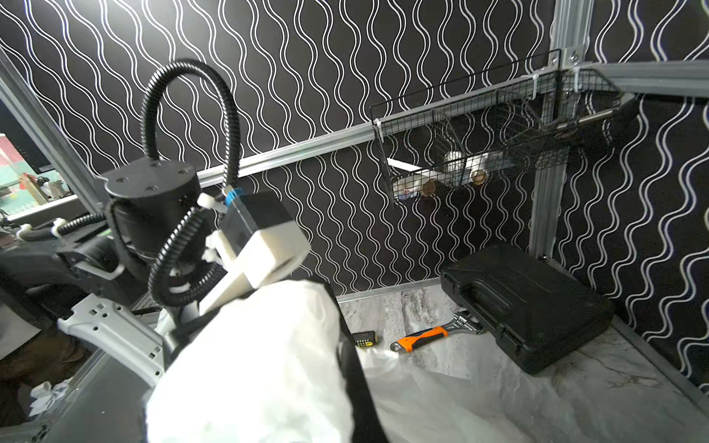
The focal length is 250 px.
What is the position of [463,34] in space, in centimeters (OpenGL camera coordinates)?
(21.1, 30.3, -43.9)

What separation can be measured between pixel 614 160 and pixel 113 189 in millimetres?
689

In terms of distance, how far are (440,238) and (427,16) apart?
1.471 feet

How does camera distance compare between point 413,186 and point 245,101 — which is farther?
point 245,101

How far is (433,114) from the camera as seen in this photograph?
47.9 cm

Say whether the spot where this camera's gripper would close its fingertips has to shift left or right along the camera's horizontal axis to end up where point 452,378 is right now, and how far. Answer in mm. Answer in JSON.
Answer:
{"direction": "right", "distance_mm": 195}

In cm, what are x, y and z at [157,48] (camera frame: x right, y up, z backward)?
(-33.1, 28.0, -43.8)

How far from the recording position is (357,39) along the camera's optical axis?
1.440 ft

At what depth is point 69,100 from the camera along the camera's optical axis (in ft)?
1.56

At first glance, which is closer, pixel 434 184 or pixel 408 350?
pixel 434 184

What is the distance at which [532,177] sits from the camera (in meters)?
0.58

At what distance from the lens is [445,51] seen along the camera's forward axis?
450 millimetres

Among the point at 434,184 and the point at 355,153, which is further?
the point at 355,153

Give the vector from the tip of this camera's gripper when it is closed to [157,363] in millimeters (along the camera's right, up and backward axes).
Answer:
(-272, -147, -265)

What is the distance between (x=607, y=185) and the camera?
1.500 feet

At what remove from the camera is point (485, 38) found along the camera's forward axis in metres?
0.44

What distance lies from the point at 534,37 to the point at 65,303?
2.665 feet

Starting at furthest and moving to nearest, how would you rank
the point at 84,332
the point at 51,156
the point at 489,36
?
1. the point at 51,156
2. the point at 489,36
3. the point at 84,332

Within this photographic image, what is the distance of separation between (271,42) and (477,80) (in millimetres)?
387

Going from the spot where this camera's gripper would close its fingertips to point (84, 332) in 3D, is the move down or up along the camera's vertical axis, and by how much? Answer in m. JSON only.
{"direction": "down", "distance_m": 0.088}

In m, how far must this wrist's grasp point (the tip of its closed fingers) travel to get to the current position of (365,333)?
0.50

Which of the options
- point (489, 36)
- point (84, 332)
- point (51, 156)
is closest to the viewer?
point (84, 332)

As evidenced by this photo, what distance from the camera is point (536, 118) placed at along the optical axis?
0.47 meters

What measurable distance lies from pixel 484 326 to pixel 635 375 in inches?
8.13

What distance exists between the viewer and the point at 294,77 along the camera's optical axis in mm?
465

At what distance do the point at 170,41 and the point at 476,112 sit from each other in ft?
1.91

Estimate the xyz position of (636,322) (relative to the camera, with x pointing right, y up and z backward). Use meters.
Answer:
(0.527, -0.178, -0.448)
